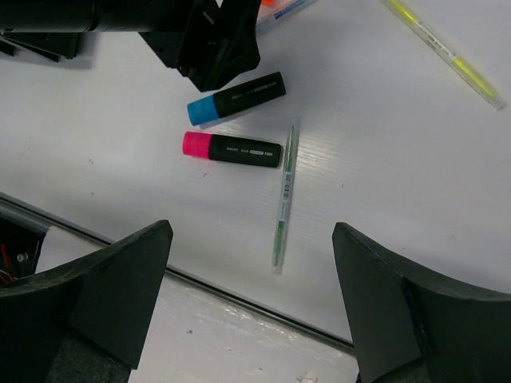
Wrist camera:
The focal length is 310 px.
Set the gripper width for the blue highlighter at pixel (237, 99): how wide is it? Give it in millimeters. Close to 27 millimeters.
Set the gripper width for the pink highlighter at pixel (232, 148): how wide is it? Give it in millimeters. Close to 26 millimeters.
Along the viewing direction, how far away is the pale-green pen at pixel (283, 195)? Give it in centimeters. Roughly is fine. Around 31 centimeters.
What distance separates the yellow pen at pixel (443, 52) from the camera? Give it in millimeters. I'd say 267 millimeters.
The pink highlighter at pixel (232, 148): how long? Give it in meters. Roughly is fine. It's about 0.11 meters long.
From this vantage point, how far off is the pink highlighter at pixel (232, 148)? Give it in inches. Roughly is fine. About 12 inches from the camera.
